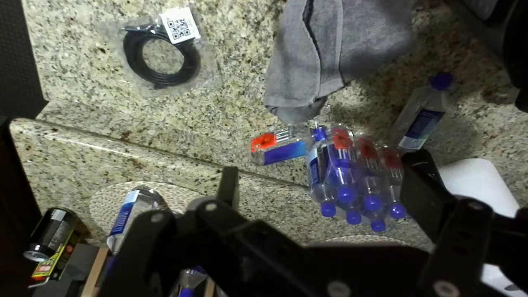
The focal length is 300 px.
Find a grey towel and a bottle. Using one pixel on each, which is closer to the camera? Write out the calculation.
Grey towel: at (341, 36), depth: about 48.6 cm
Bottle: at (424, 110), depth: about 58.0 cm
Depths: 48.6 < 58.0
Answer: grey towel
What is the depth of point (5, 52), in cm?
60.1
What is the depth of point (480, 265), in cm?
7.9
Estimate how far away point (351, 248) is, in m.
0.094
